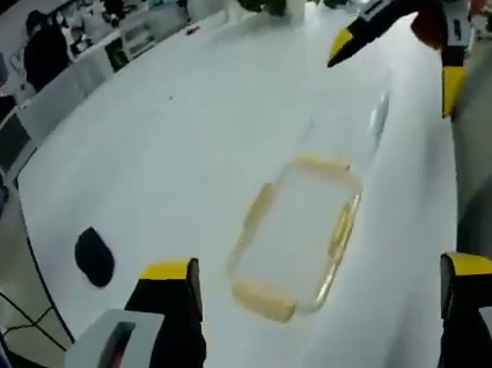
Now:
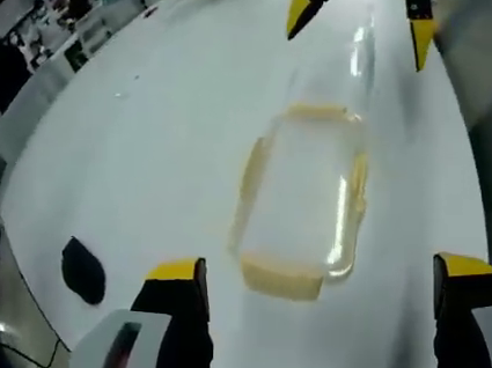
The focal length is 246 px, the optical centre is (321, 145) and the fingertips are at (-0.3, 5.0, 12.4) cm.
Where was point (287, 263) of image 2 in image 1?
[270, 289]
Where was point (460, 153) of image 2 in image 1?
[444, 224]
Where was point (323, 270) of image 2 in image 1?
[298, 300]
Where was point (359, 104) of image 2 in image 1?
[362, 164]
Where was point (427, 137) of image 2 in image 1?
[419, 205]
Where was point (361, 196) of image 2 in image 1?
[342, 246]
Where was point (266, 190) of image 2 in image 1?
[266, 227]
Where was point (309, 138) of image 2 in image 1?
[311, 188]
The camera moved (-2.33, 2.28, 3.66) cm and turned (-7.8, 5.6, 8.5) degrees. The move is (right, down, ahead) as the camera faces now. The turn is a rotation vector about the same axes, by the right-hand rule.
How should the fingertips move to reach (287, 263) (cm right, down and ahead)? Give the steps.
Match in image 1: (270, 289)
Lens distortion: too large to triangulate
Depth by eye ≈ 18.7 cm
Right of the camera ≈ -2.8 cm
Down from the camera ≈ 9.8 cm
From the fingertips = (right, down, depth) - fingertips = (-2.8, 9.8, 18.7) - (-0.3, 5.0, 12.4) = (-2.5, 4.8, 6.3) cm
Between the fingers? no
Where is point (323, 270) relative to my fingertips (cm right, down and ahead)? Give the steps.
Match in image 1: (298, 300)
Lens distortion: significant, but it mostly cancels in the depth
Without the rotation = (298, 300) rotated by (7.8, -5.6, -8.5) degrees = (296, 261)
Parallax in x = 296 - 323 = -27 px
Pixels from centre = 296 - 321 = -25 px
Depth = (focal length · move right - pixels from centre · move ahead) / parallax = (246 · (-2.33) - (-25) · 3.66) / (-27) = (-573.18 - (-91.5)) / (-27) = -481.68 / (-27) = 17.8 cm
Right of the camera ≈ 0.2 cm
Down from the camera ≈ 9.9 cm
From the fingertips = (right, down, depth) - fingertips = (0.2, 9.9, 17.8) - (-0.3, 5.0, 12.4) = (0.5, 4.9, 5.4) cm
Between the fingers? no
